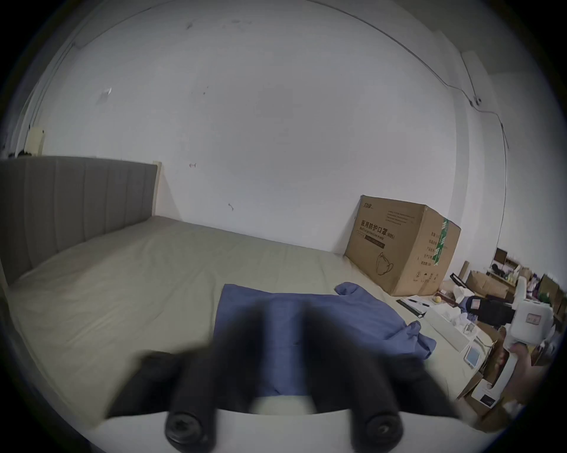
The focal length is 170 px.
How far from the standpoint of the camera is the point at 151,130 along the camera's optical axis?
2.804ft

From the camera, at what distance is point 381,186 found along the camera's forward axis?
3.987ft

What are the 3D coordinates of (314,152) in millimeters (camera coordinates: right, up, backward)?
(218, 521, -1088)

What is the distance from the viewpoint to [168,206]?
3.352ft

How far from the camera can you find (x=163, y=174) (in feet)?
3.16

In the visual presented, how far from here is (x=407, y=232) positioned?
2.355 feet

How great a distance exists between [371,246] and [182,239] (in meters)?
1.11

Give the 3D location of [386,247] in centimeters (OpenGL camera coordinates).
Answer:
(59.4, -12.0, -84.8)

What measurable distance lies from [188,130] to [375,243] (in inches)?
57.93

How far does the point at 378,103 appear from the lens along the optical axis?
103.2 centimetres

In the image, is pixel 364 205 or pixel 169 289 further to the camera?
pixel 364 205

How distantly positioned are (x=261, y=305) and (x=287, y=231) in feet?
2.52

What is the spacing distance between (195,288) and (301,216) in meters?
0.88

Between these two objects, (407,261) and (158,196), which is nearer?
(407,261)

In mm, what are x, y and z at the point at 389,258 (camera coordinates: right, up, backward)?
(588, -175, -809)

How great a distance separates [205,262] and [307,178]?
0.85 meters

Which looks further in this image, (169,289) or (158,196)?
(158,196)

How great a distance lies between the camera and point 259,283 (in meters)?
0.58

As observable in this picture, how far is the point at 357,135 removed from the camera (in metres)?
1.09

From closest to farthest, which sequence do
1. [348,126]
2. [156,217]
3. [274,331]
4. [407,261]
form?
[274,331]
[407,261]
[156,217]
[348,126]

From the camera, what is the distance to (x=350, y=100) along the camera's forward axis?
3.315ft

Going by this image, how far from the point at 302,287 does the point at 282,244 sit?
517 millimetres

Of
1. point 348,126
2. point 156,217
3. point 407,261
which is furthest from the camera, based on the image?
point 348,126
